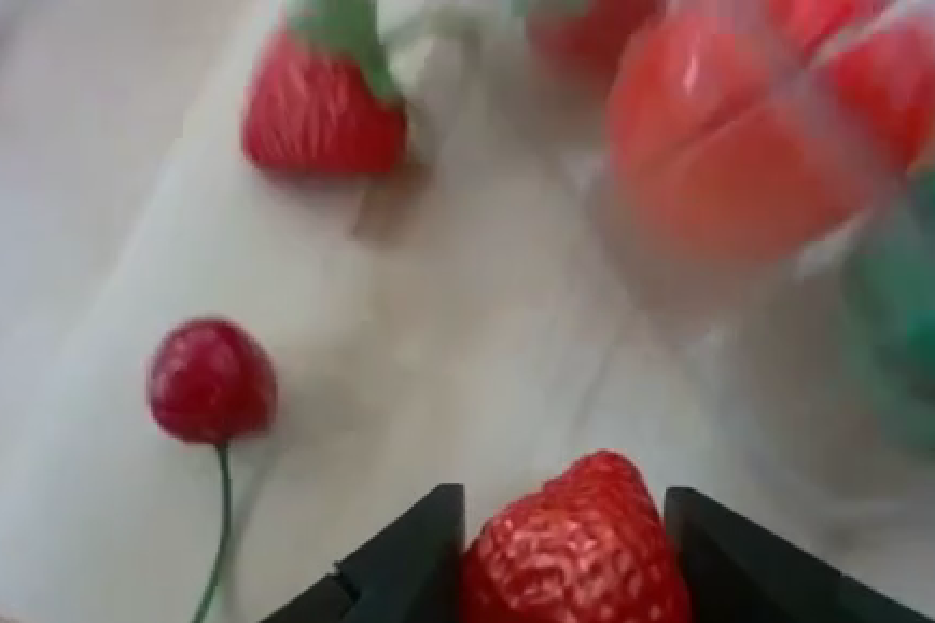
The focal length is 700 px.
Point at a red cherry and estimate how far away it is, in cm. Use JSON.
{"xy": [214, 380], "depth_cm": 12.6}
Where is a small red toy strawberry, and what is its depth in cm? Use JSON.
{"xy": [328, 111], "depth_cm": 13.0}
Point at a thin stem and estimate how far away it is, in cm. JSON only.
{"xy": [222, 449], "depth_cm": 13.9}
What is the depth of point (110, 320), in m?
0.145
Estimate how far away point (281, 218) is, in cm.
15.2
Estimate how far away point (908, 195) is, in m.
0.116
